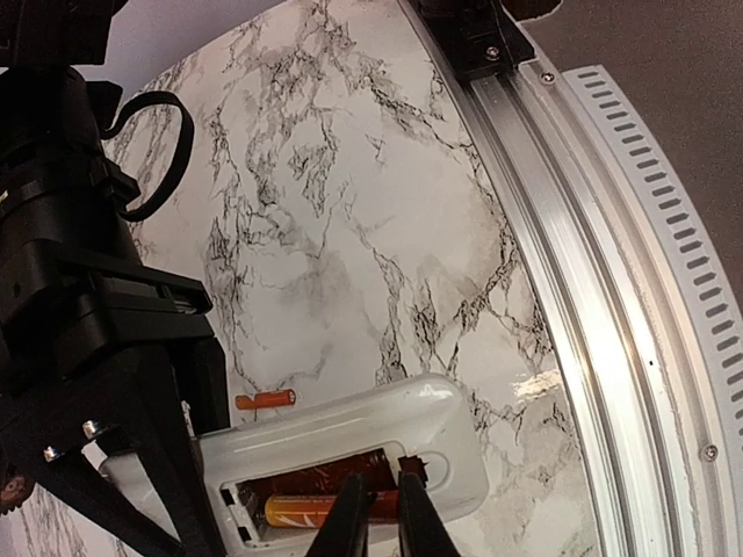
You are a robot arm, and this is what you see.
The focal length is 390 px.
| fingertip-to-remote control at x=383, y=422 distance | 1.9 cm |
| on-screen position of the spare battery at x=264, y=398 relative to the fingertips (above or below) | above |
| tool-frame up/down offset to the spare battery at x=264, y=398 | 8.0 cm down |
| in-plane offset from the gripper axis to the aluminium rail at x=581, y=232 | 12.1 cm right, 2.9 cm up |
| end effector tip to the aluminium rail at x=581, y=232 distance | 19.4 cm |
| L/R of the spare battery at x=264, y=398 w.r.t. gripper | left |
